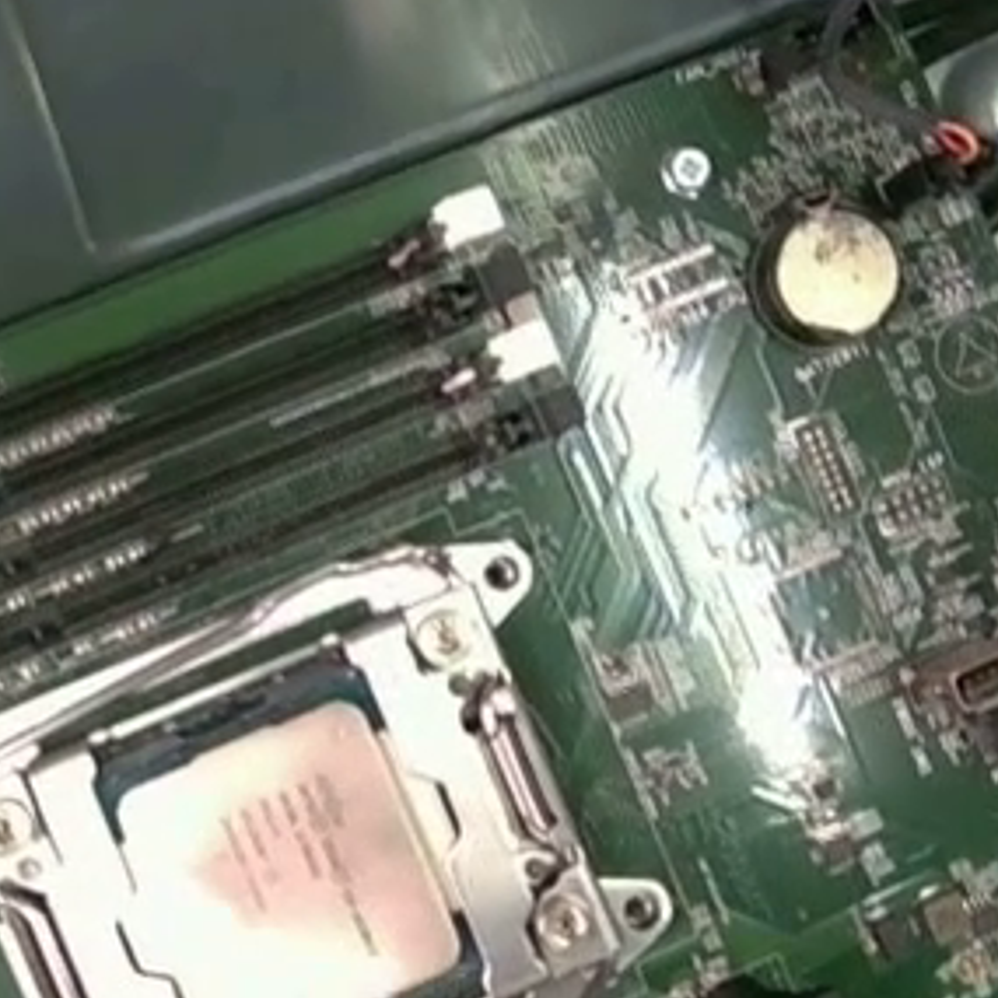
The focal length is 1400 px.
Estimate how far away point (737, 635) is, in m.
0.216
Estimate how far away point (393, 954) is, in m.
0.201
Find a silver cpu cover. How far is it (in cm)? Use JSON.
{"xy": [278, 828], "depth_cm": 19.9}
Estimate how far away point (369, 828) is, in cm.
20.1
